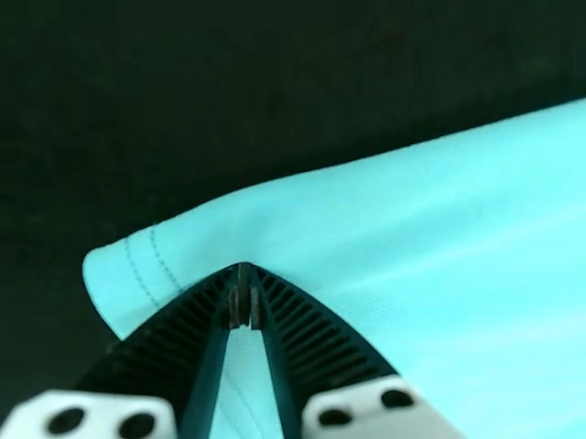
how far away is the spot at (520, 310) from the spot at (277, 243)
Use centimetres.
approximately 8.4 cm
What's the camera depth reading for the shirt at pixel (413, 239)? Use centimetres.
approximately 13.2 cm
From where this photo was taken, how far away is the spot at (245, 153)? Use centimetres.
approximately 12.6 cm
